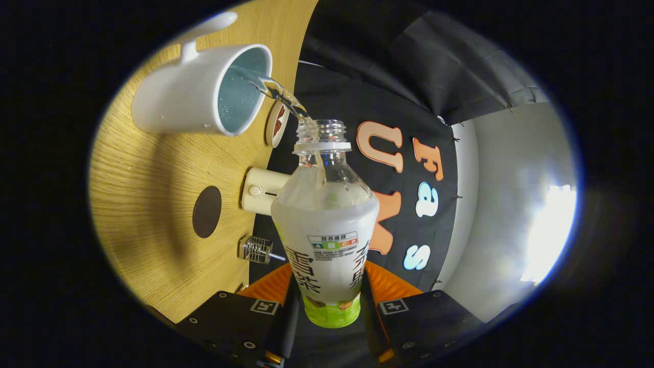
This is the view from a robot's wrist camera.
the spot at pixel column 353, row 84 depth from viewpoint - 80.9 centimeters
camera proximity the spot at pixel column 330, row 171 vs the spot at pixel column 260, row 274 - the spot at pixel column 330, row 171
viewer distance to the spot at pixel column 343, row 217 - 7.0 centimeters
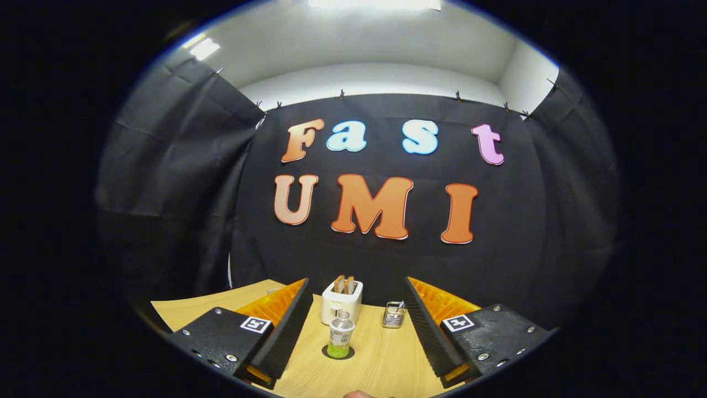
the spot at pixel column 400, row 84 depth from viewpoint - 98.1 centimeters
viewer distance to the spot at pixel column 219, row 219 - 89.9 centimeters
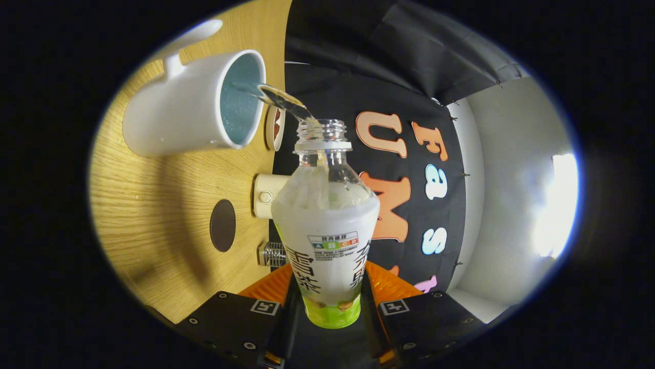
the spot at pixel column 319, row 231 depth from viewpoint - 7.1 centimeters
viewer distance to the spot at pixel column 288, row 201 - 7.7 centimeters
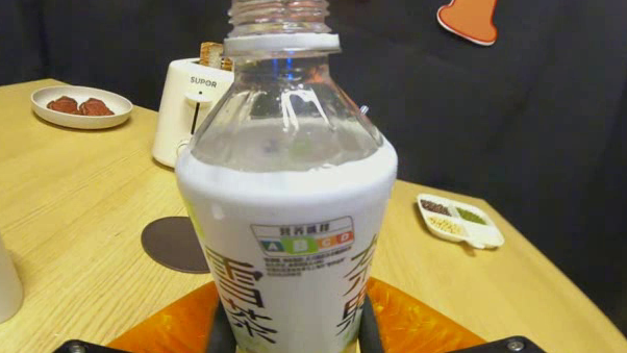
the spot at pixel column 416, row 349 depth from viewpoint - 8.9 centimeters
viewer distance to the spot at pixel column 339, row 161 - 7.5 centimeters
